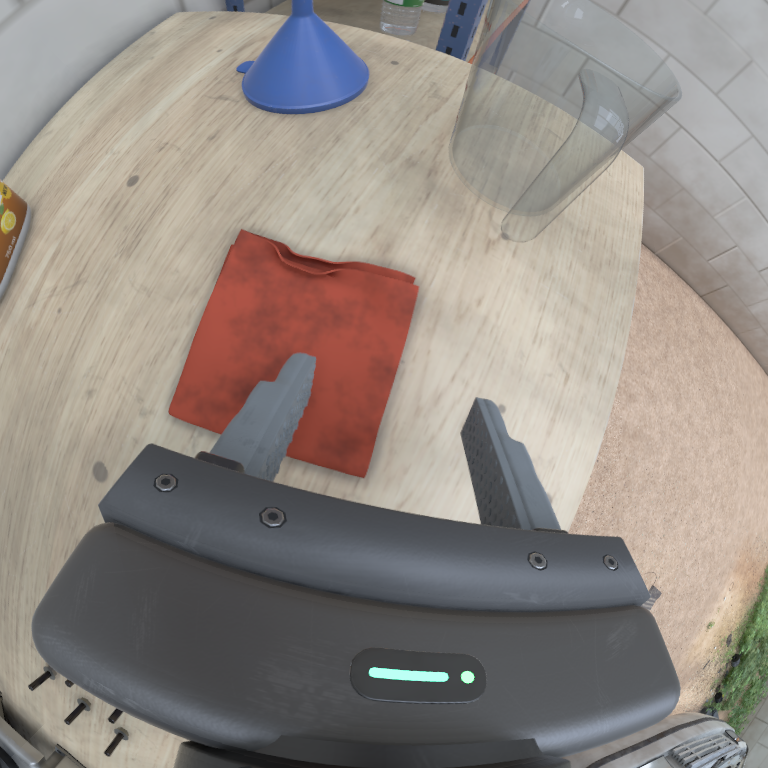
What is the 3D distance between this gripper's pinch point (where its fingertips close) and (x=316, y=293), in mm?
90

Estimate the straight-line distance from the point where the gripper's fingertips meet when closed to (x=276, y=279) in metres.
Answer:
0.11

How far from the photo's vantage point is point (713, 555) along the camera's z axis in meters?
1.20

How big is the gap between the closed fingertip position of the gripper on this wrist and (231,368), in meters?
0.10

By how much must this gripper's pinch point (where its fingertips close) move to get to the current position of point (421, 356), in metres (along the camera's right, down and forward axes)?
(0.019, -0.022, 0.061)

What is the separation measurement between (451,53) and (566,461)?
50.6 cm

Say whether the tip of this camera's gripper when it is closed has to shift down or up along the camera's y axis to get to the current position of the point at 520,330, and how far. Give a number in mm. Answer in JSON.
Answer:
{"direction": "up", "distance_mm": 41}

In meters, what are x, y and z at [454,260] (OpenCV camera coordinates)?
(0.046, -0.081, 0.225)

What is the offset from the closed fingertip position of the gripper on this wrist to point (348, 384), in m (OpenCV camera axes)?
(-0.023, -0.005, 0.048)

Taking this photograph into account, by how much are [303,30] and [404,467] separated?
326 millimetres

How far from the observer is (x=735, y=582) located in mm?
1208

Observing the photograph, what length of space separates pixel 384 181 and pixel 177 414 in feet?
0.67

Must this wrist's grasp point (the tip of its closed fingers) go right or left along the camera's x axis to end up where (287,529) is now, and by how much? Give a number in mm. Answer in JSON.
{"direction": "left", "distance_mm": 19}

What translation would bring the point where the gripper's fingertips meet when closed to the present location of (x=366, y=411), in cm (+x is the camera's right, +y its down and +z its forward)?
(-1.3, 1.0, 4.6)

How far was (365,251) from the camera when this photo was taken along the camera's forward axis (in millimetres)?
218

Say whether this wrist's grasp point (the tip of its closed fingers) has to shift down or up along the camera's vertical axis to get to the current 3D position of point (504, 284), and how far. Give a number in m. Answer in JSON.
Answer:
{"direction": "up", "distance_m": 0.072}

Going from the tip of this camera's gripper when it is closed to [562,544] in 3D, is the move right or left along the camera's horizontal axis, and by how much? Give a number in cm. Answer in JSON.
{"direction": "right", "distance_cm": 3.5}

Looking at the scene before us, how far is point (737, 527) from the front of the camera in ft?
4.09

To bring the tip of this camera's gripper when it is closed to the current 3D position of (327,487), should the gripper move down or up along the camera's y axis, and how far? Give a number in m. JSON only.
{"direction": "down", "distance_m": 0.053}

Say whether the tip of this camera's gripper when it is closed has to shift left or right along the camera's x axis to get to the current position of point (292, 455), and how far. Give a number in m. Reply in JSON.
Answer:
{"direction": "left", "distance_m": 0.052}
